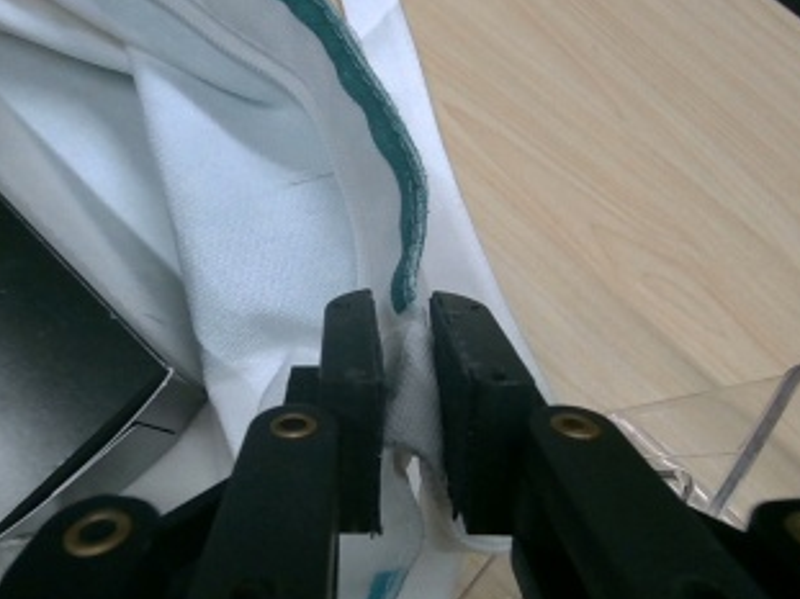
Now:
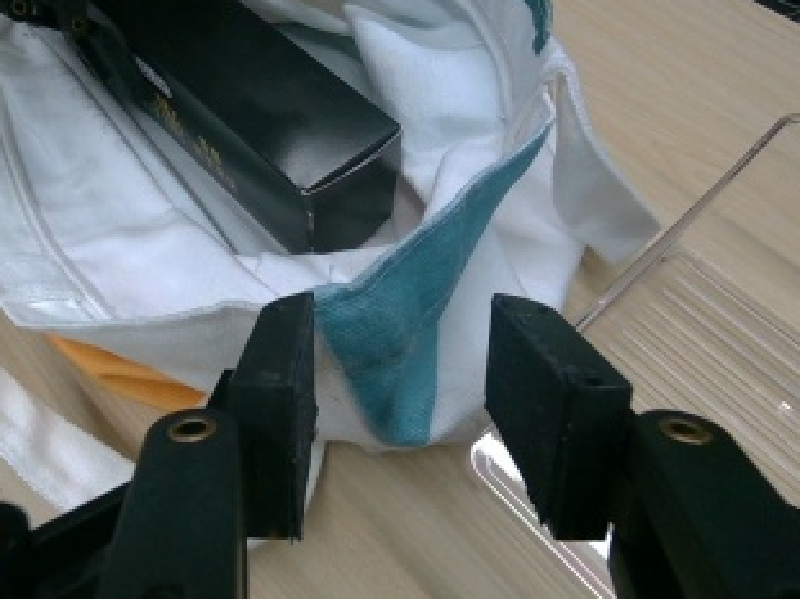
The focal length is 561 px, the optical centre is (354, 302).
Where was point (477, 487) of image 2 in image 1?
out of view
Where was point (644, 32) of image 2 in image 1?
[592, 31]
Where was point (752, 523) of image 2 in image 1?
on the gripper
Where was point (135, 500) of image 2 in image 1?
on the gripper
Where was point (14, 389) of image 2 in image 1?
out of view
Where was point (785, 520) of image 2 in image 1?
on the gripper
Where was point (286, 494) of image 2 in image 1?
on the gripper
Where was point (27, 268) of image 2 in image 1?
out of view
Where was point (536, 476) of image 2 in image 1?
on the gripper
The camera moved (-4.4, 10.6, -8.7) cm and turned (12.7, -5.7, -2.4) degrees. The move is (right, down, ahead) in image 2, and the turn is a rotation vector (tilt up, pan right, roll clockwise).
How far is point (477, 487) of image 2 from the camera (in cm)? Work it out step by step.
Same point in image 1: out of view, so can't triangulate
Depth ≈ 19.7 cm
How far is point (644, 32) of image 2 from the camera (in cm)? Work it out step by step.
Same point in image 1: (592, 31)
Lens distortion: small
With the camera's turn undone = (592, 31) rotated by (-12.7, 5.7, 2.4) degrees = (648, 173)
Shift in y = 173 − 32 = 141 px
Pixels from centre = 173 − 302 = -129 px
Depth = (focal length × move down − pixels from centre × move ahead) ÷ shift = (561 × 10.6 − (-129) × (-8.7)) ÷ 141 = (5946.6 − 1122.3) ÷ 141 = 4824.3 ÷ 141 = 34.2 cm
